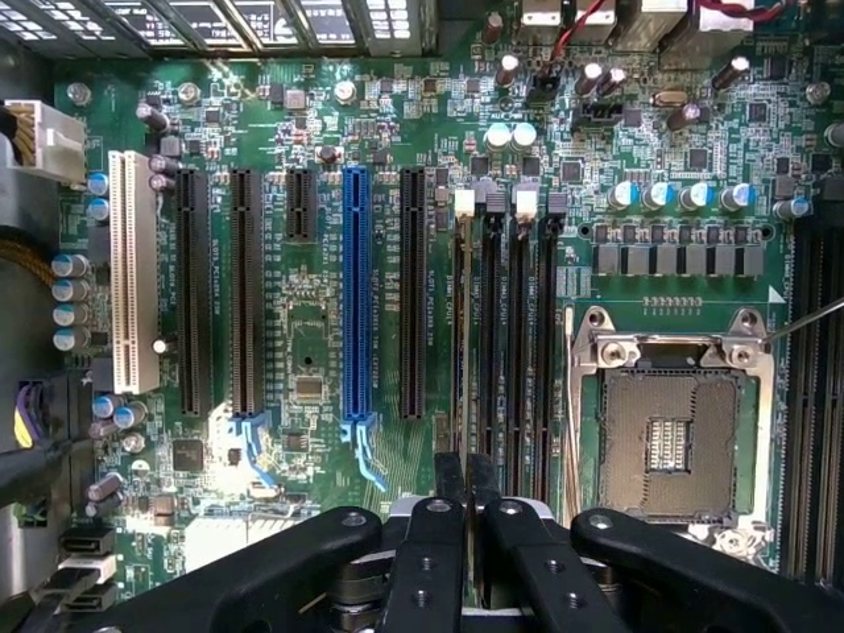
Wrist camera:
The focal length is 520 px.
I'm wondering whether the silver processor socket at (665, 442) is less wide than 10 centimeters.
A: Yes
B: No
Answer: A
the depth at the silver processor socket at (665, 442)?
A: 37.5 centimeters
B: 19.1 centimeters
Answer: B
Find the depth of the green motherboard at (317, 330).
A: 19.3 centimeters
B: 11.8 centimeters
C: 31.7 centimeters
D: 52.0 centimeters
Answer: A
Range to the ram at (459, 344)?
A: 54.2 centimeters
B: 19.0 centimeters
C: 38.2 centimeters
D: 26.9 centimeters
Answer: B
